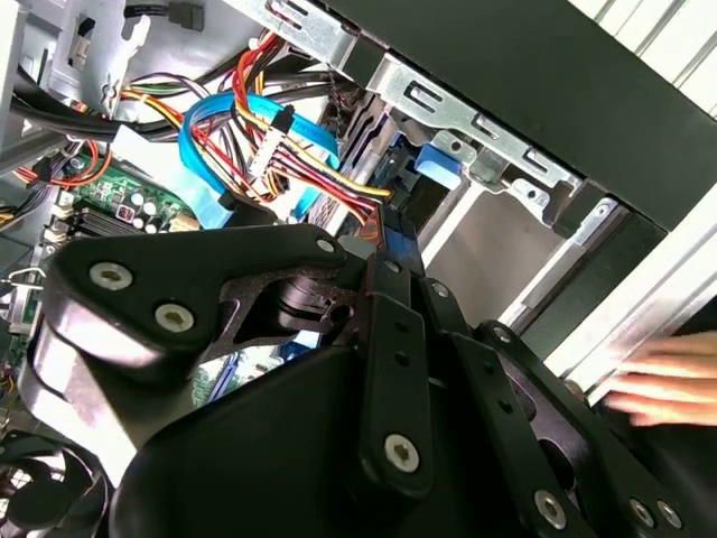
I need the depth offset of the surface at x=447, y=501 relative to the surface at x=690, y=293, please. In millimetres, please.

-321 millimeters

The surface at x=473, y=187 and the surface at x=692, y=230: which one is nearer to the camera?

the surface at x=473, y=187

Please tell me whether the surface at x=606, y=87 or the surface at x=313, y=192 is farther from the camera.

the surface at x=313, y=192

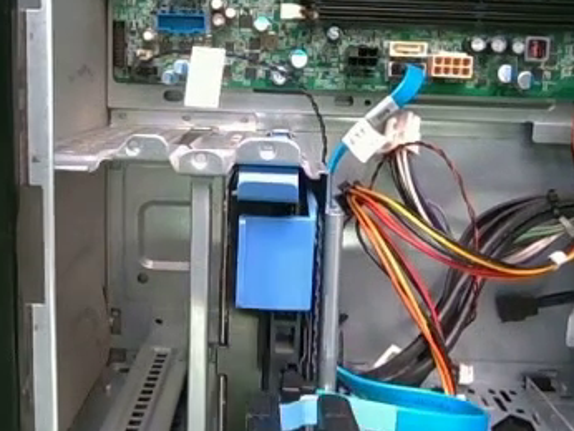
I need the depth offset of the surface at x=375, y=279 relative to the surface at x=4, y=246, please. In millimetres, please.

182 millimeters

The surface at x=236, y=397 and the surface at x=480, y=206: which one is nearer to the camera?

the surface at x=236, y=397

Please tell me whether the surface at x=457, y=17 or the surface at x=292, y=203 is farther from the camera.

the surface at x=457, y=17

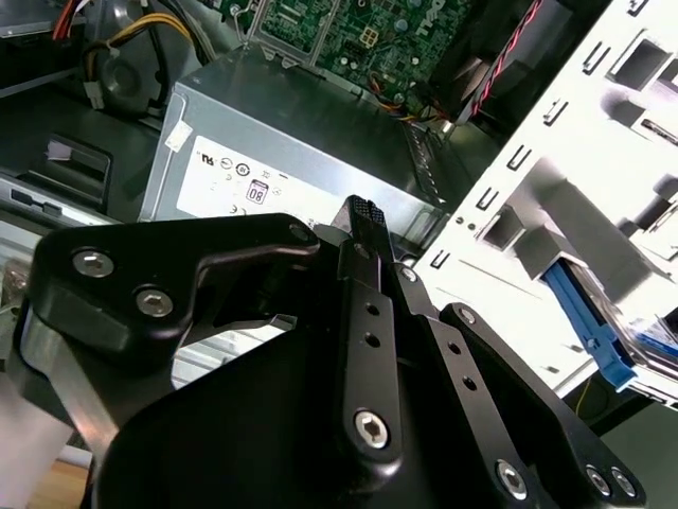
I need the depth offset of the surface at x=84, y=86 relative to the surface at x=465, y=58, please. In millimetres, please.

79 millimeters

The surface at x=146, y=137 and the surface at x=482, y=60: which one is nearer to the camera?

the surface at x=482, y=60

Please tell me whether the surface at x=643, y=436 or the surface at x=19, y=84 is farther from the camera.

the surface at x=643, y=436

